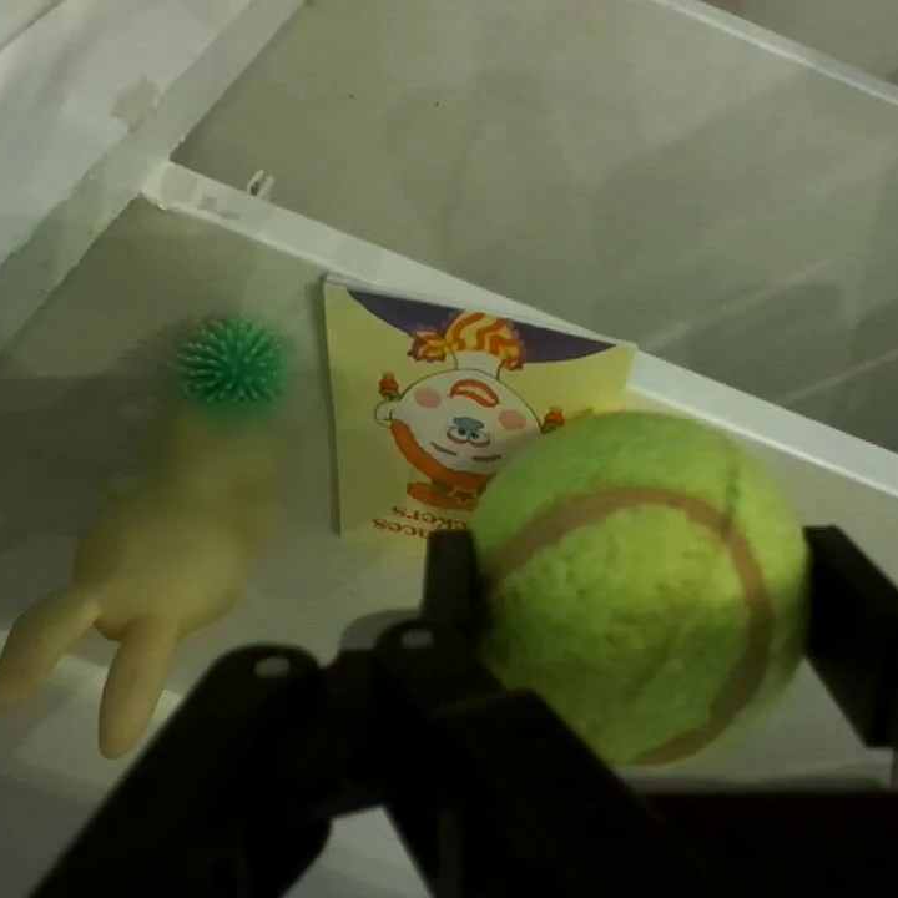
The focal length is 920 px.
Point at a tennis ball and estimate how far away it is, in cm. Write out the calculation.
Pixel: (635, 528)
Endpoints: (630, 411), (654, 762)
Apparent span = sqrt((654 - 630)^2 + (762 - 411)^2) = 352 px
Physical span ≈ 6.2 cm
Depth = focal length * physical span / apparent span = 920 * 6.2 / 352 = 16.2 cm
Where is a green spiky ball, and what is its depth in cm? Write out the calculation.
Pixel: (231, 359)
Endpoints: (178, 366), (286, 366)
Apparent span = 286 - 178 = 108 px
Physical span ≈ 3.6 cm
Depth = focal length * physical span / apparent span = 920 * 3.6 / 108 = 30.7 cm
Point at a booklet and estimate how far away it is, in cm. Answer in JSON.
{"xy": [458, 382], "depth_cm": 31.4}
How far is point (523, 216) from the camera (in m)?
0.58
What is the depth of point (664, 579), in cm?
14.6
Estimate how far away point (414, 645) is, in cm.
12.0
